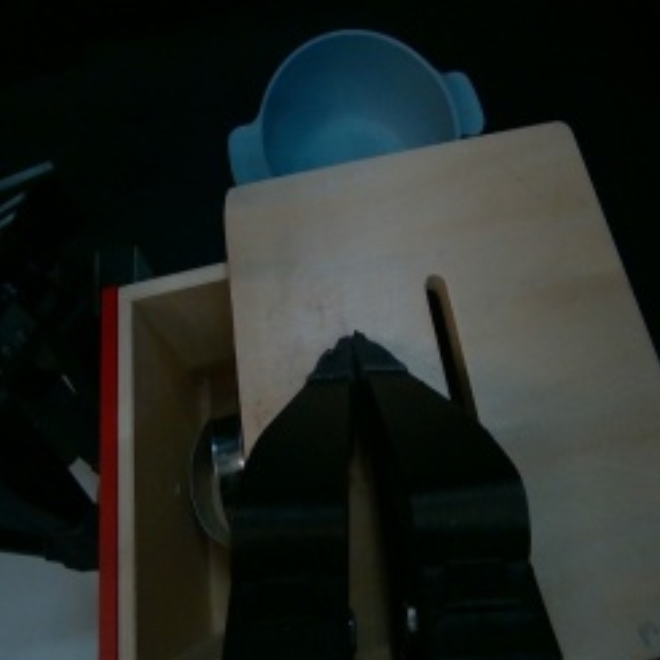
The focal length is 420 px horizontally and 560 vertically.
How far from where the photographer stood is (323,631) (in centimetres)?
6.7

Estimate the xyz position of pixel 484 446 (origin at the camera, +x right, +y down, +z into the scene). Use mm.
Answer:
(30, 17, 82)

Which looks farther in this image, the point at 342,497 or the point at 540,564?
the point at 540,564

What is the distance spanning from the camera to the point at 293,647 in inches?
2.57

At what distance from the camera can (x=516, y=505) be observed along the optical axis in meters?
0.072

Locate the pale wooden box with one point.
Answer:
[446,226]

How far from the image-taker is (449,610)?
0.068 metres

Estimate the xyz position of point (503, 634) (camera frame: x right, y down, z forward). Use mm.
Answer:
(27, 36, 65)

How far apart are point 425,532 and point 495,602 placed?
0.014m

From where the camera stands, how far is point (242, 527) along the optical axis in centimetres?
7.2

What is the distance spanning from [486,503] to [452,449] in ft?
0.037

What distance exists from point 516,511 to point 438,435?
1.9 centimetres

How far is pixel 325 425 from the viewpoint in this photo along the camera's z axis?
9.3 centimetres

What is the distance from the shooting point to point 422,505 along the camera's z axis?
0.073 meters

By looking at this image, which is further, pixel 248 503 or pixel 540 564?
pixel 540 564

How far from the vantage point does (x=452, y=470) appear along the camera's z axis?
7.7cm
